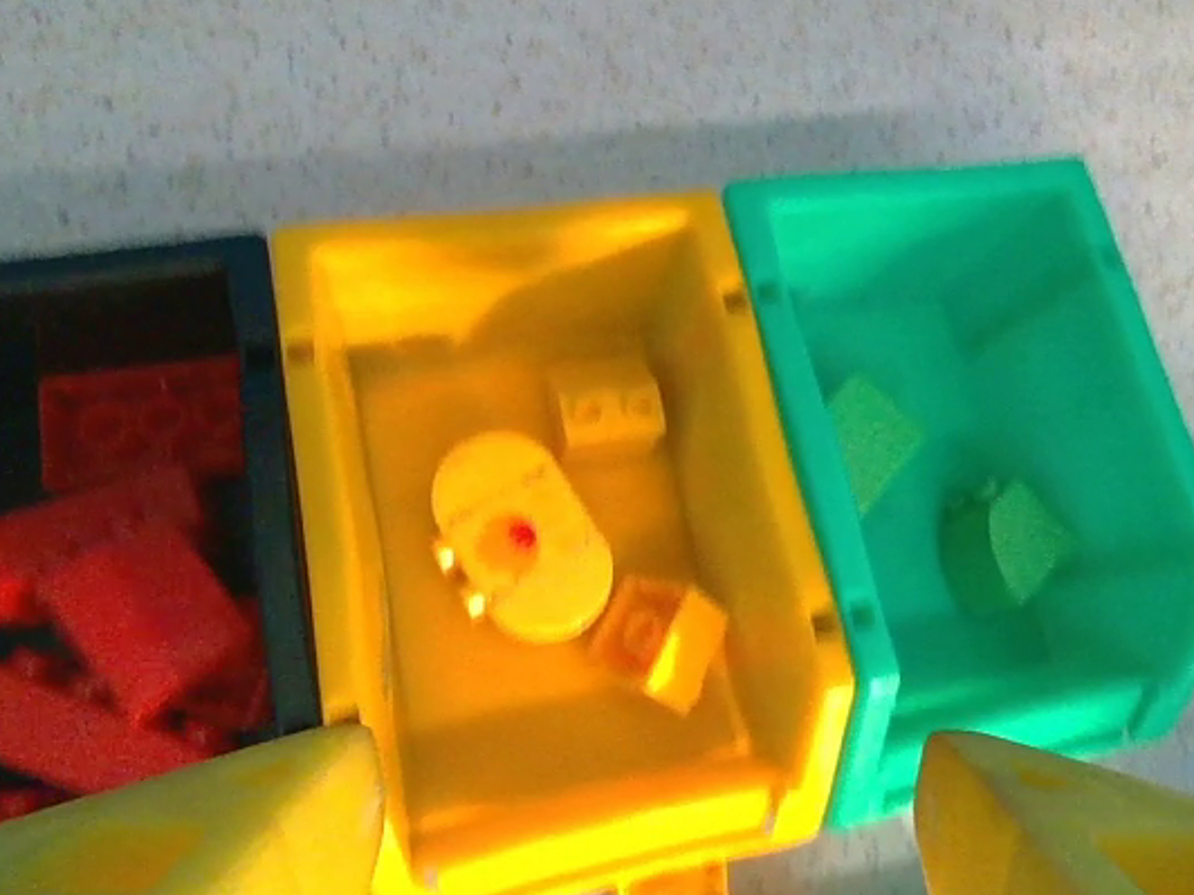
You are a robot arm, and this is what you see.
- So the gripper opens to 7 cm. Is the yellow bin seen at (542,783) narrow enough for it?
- no
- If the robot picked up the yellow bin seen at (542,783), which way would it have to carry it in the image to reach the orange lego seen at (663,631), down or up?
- up
